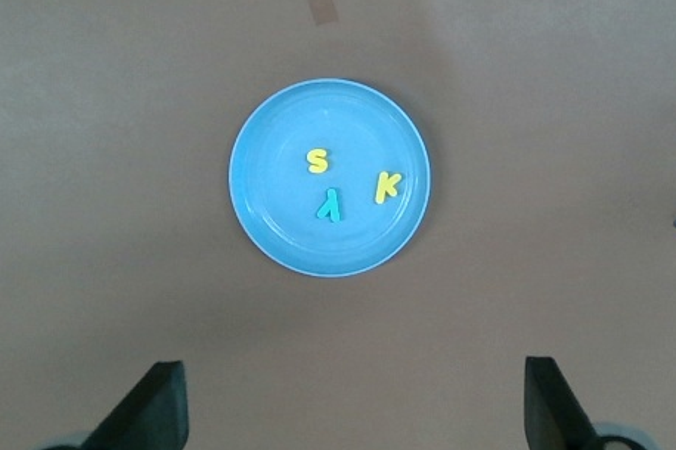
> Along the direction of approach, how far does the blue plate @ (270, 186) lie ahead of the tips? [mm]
Roughly 418 mm
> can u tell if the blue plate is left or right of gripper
Left
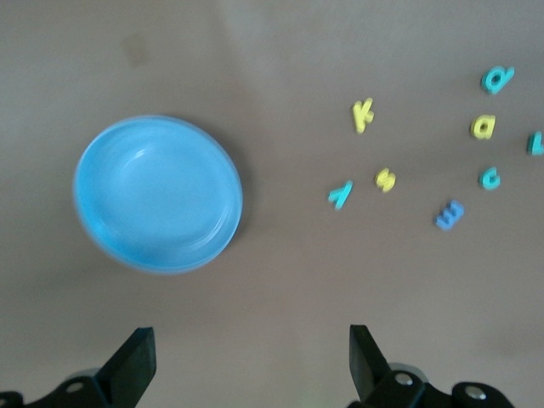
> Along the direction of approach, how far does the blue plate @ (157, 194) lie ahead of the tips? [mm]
Roughly 257 mm
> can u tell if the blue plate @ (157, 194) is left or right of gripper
Left
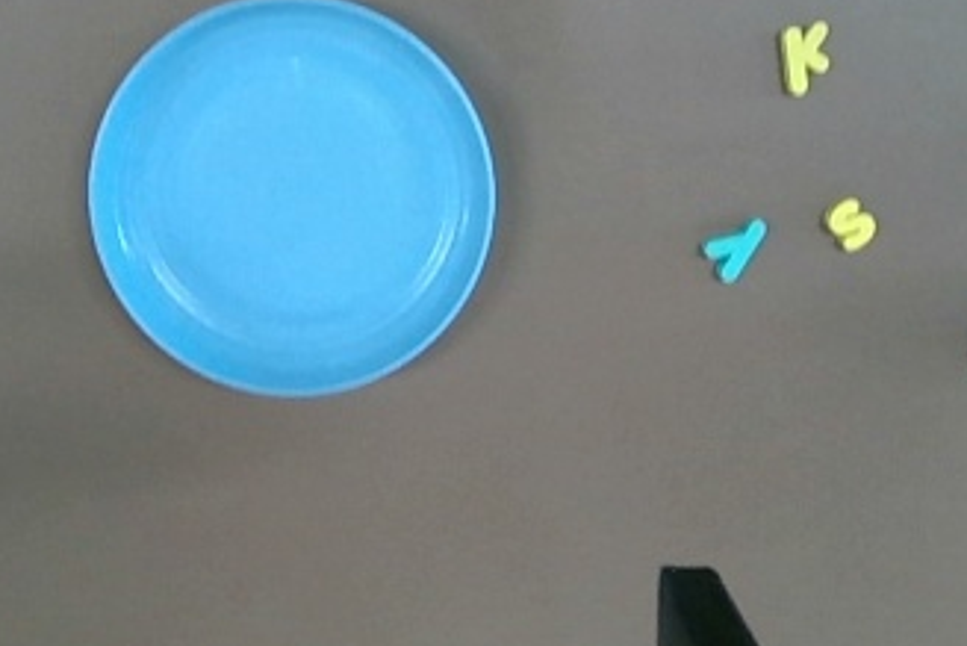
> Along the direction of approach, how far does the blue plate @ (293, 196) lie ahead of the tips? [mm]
Roughly 416 mm
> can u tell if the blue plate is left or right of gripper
Left
